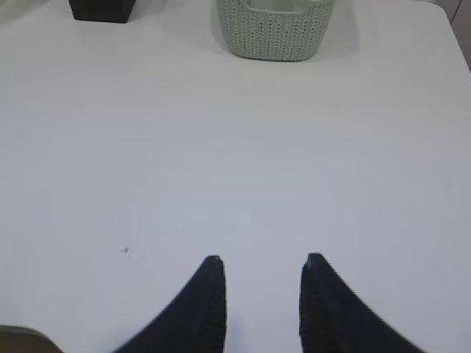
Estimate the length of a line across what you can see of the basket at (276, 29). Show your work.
True span ≈ 13.3 cm
Edges: (221, 30), (326, 30)
Span in pixels = 326 − 221 = 105 px
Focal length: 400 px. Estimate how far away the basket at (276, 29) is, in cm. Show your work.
Depth = focal length × true span ÷ span in pixels = 400 × 13.3 ÷ 105 = 50.7 cm
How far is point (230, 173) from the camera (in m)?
0.418
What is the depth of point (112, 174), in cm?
40.8
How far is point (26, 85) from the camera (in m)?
0.479
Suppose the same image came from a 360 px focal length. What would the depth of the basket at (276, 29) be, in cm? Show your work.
Depth = focal length × true span ÷ span in pixels = 360 × 13.3 ÷ 105 = 45.6 cm
